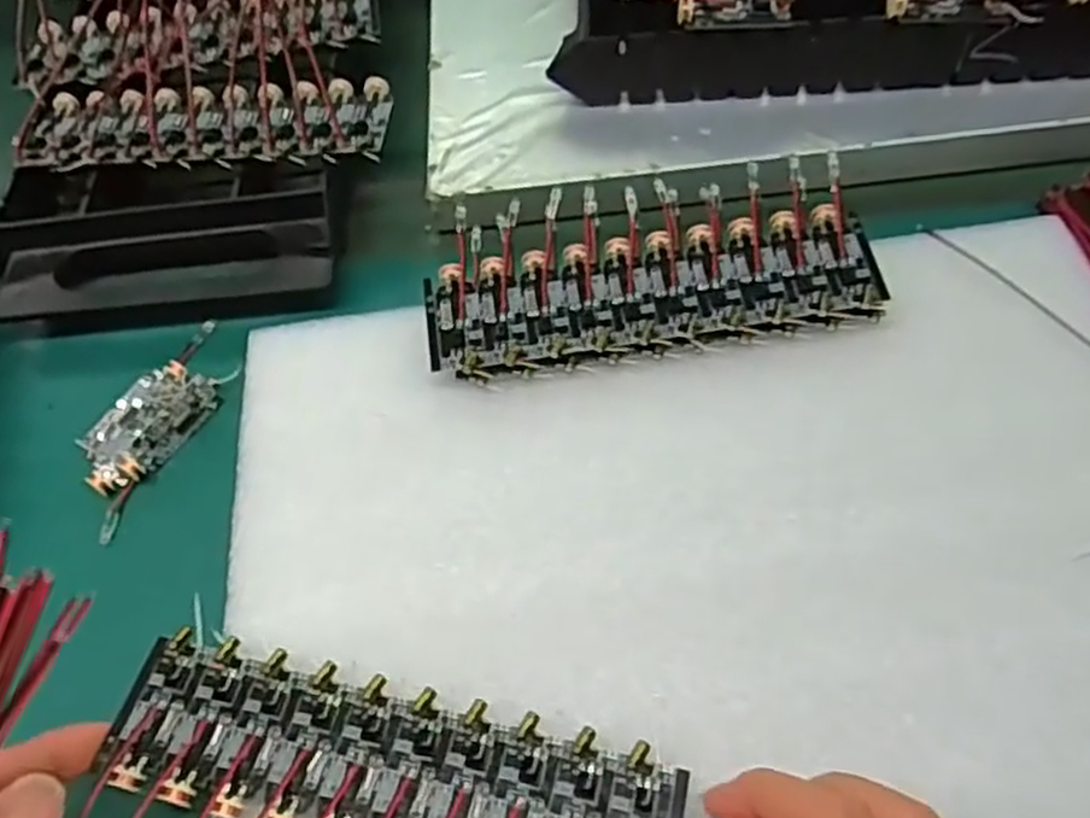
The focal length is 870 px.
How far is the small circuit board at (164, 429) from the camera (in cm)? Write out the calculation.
Opposite edges: (241, 366), (99, 544)
True size ~ 8.5 cm
Apparent size = sqrt((241 - 99)**2 + (544 - 366)**2) = 228 px
Distance from the camera = focal length * true size / apparent size = 870 * 8.5 / 228 = 32.4 cm
